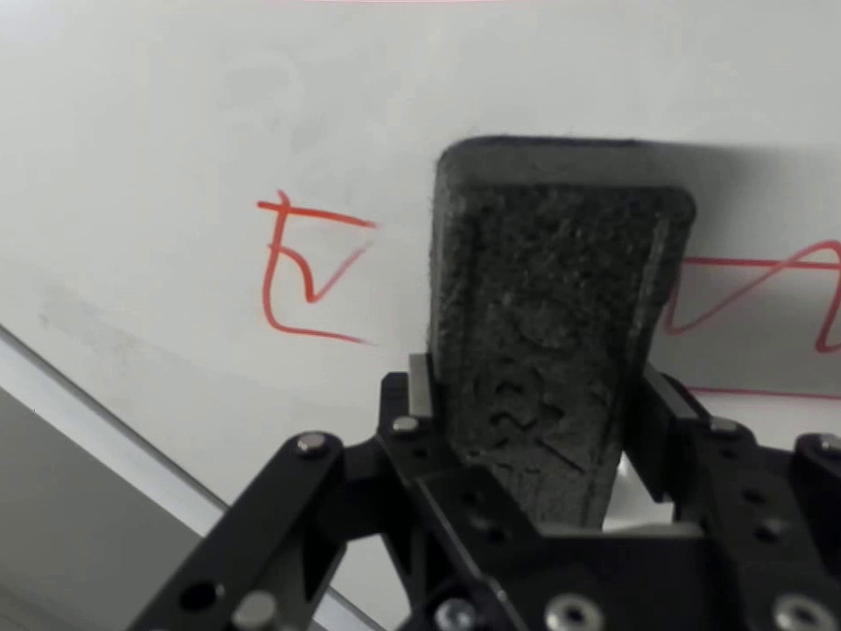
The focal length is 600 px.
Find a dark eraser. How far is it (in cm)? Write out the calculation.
Position in the image: (561, 224)
Endpoints: (430, 324), (651, 336)
Size in pixels = √((651 − 430)² + (336 − 324)²) = 221 px
True size ≈ 5.0 cm
Distance = focal length × true size ÷ size in pixels = 600 × 5.0 ÷ 221 = 13.6 cm
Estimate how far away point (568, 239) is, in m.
0.13
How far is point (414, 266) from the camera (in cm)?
16.9
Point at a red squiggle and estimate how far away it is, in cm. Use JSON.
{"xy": [825, 347], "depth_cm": 16.8}
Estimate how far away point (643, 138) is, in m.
0.14
